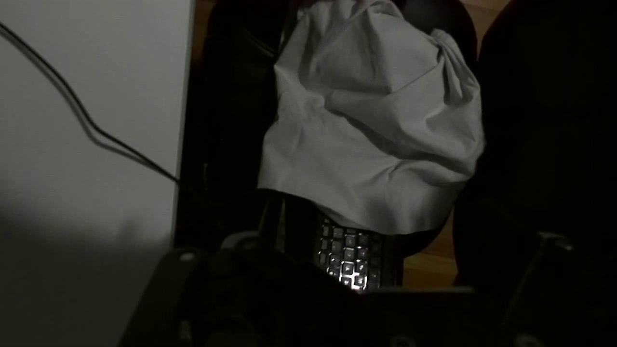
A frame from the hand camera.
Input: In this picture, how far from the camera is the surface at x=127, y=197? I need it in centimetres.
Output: 35.5 cm
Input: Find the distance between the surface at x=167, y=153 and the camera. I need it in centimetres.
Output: 34.9 cm
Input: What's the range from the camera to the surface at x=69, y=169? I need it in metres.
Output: 0.344 m
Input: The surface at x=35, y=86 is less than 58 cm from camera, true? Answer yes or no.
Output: Yes
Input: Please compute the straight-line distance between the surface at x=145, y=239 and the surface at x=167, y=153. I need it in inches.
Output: 3.8 in
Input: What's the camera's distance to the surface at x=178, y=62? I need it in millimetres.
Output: 324 mm
